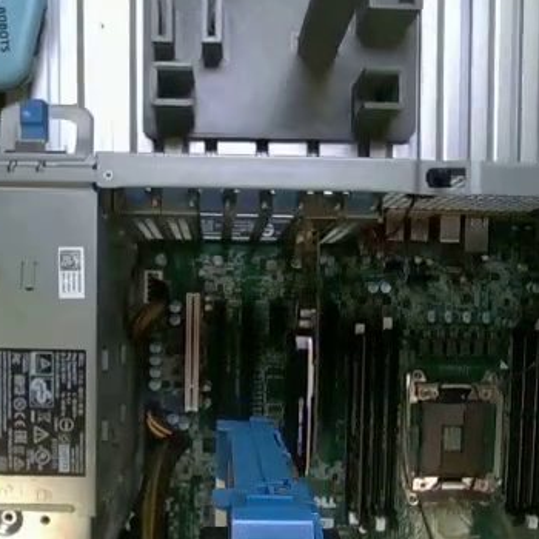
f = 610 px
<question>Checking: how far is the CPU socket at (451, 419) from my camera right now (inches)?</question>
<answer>18.0 inches</answer>
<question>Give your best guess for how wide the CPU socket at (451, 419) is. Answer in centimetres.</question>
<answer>7.3 centimetres</answer>
